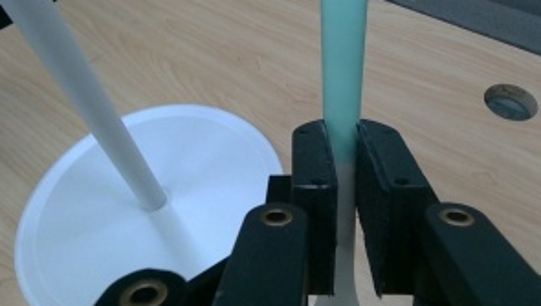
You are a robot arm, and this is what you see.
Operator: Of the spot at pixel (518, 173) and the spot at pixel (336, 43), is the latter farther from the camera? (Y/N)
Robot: N
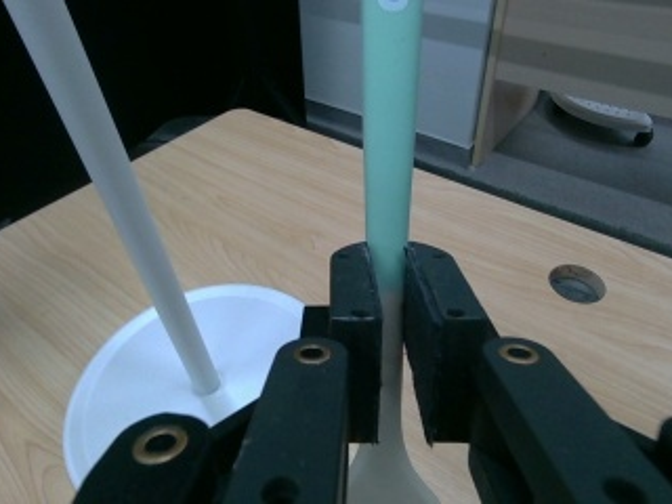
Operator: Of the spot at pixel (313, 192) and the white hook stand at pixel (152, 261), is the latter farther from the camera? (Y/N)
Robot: N
